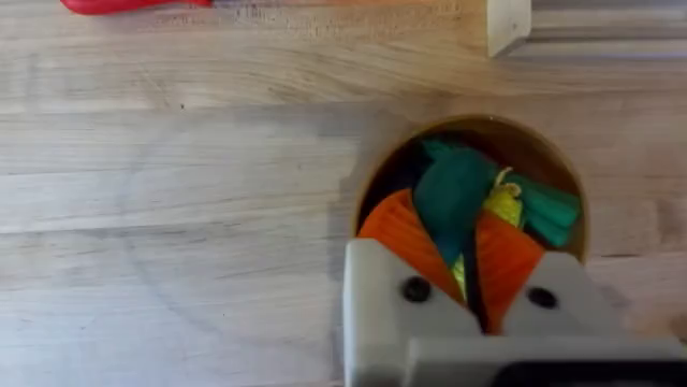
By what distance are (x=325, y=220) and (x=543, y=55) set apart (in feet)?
0.720

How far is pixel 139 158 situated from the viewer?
1.015 feet

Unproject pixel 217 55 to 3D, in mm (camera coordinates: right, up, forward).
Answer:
(-97, 112, 308)

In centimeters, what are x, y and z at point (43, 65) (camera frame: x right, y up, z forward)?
(-23.1, 10.3, 30.4)

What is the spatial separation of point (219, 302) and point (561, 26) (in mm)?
346

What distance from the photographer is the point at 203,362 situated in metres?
0.320

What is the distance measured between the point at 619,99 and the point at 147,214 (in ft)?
1.300

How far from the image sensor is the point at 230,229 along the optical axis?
315mm

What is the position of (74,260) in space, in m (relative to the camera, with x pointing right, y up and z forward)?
(-0.212, -0.050, 0.311)

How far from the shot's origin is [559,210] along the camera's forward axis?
0.706 ft

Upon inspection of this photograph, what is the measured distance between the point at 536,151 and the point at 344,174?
0.466 feet

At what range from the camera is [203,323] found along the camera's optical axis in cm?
31.8

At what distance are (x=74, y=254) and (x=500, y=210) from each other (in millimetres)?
317

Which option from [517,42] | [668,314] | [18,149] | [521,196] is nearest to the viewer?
[521,196]

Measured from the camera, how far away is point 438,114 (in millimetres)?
318

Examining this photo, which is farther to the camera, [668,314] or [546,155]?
[668,314]

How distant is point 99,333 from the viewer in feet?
1.034

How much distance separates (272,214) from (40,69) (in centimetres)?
21.1

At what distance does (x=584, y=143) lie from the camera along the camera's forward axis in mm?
323

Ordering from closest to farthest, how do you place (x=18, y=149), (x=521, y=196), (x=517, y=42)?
(x=521, y=196), (x=517, y=42), (x=18, y=149)

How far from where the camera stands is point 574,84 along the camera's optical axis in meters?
0.321

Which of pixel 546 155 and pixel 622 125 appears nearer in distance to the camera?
pixel 546 155
